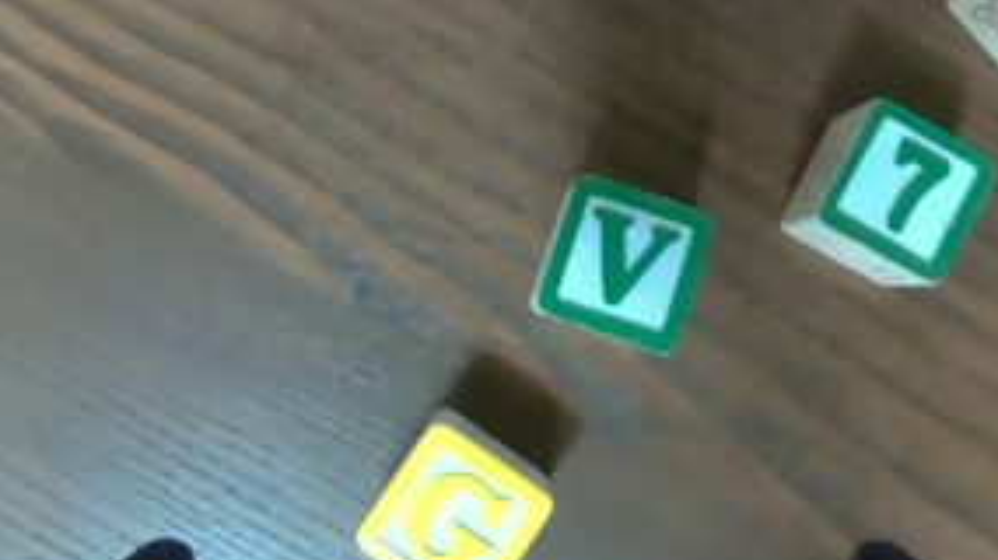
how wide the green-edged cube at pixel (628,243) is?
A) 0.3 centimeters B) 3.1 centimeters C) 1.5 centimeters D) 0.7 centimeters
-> B) 3.1 centimeters
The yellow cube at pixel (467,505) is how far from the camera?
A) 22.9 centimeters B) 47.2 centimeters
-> A) 22.9 centimeters
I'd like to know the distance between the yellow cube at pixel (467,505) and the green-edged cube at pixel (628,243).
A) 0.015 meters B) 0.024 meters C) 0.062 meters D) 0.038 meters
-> C) 0.062 meters
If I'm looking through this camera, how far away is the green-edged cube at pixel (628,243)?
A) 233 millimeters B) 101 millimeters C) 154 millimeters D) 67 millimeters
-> A) 233 millimeters
